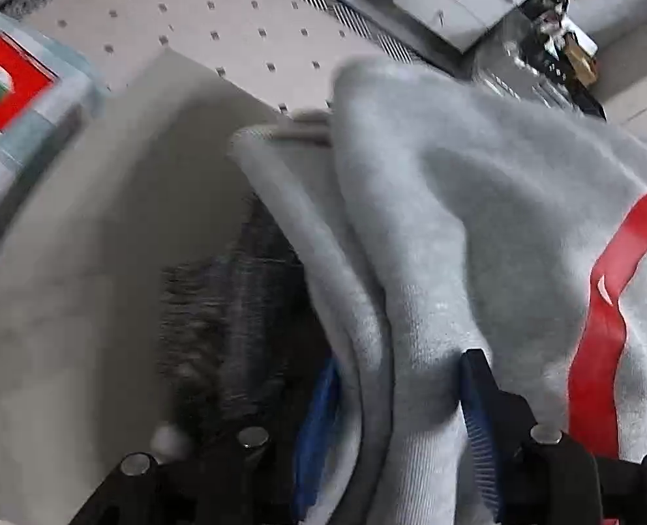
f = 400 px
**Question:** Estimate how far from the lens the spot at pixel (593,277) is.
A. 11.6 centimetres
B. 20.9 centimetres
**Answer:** A

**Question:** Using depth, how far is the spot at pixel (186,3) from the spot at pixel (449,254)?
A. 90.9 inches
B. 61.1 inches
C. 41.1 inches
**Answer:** C

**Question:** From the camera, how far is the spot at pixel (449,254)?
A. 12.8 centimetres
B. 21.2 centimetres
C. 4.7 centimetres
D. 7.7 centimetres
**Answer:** A

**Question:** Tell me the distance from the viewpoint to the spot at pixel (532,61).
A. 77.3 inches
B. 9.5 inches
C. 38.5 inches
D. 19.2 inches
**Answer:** C

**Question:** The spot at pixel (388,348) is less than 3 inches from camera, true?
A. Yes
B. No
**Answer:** B

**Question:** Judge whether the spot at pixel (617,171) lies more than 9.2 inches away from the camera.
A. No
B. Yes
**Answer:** A

